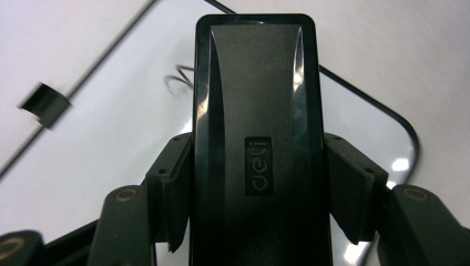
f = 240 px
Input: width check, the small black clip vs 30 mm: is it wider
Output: No
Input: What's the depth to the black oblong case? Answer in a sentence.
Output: The camera's distance to the black oblong case comes out to 80 mm.
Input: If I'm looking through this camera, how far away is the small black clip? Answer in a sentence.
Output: In this image, the depth of the small black clip is roughly 124 mm.
